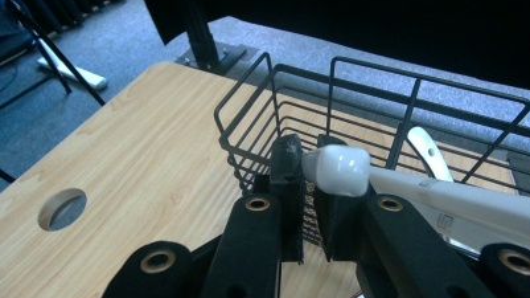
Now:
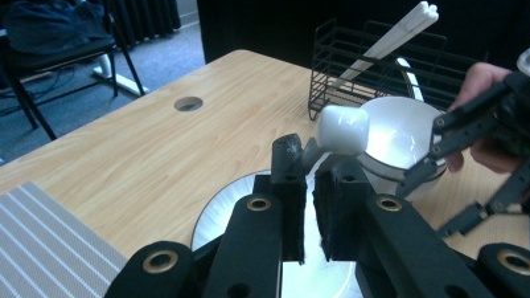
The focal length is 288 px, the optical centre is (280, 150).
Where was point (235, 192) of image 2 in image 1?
out of view
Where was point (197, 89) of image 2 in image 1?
[82, 168]
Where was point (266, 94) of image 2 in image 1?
[191, 162]
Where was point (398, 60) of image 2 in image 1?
[411, 137]
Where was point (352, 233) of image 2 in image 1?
on the gripper
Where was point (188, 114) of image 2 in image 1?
[58, 237]
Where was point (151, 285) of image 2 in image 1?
on the gripper
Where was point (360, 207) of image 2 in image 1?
on the gripper
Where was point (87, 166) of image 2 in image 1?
out of view
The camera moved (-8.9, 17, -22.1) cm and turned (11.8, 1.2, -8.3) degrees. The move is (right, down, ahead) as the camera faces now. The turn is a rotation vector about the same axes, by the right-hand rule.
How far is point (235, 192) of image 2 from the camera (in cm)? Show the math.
Match in image 1: out of view, so can't triangulate
Estimated depth ≈ 31.8 cm
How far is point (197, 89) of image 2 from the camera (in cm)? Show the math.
Match in image 1: (82, 168)
Lens distortion: small
Without the rotation = (82, 168) rotated by (-11.8, -1.2, 8.3) degrees = (63, 199)
Parallax in x = 63 − 197 = -134 px
Pixels from centre = 63 − 280 = -217 px
Depth = (focal length × move right − pixels from centre × move ahead) ÷ parallax = (288 × (-8.9) − (-217) × (-22.1)) ÷ (-134) = (-2563.2 − 4795.7) ÷ (-134) = -7358.9 ÷ (-134) = 54.9 cm
